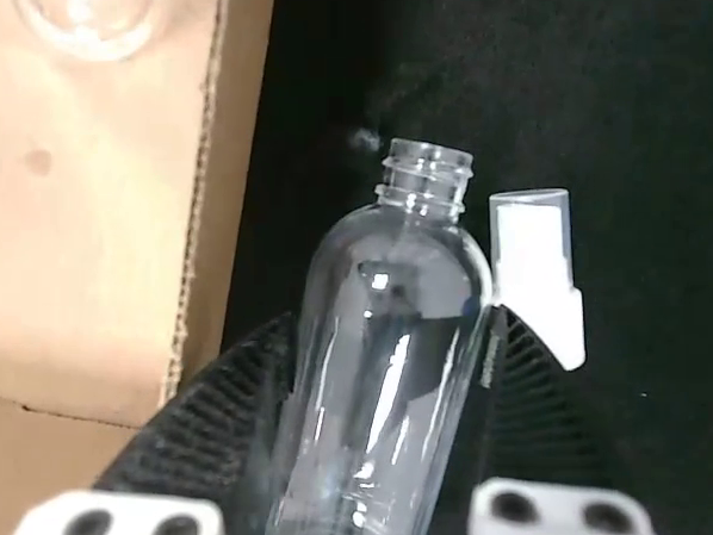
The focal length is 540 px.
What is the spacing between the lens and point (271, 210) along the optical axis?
13.3cm

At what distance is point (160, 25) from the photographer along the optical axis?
12.2 cm

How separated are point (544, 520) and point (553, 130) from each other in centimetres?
8.6

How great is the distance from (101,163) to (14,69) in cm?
2.9

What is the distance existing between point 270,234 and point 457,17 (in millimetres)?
67

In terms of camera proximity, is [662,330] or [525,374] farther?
[662,330]

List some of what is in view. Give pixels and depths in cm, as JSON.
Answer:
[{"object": "cardboard box", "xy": [103, 221], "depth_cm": 13.5}]

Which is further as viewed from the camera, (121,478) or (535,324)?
(535,324)

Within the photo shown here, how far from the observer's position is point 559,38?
0.121 metres

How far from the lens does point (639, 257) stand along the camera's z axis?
0.133m

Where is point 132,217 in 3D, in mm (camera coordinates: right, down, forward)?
(-55, -12, 134)

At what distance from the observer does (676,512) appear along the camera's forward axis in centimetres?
15.2

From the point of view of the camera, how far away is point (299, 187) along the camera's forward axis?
0.132m

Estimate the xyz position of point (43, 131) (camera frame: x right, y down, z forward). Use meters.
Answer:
(-0.075, -0.033, 0.130)

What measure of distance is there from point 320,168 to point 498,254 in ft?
0.159

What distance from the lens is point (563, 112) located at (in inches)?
4.92

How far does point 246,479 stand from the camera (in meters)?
0.091
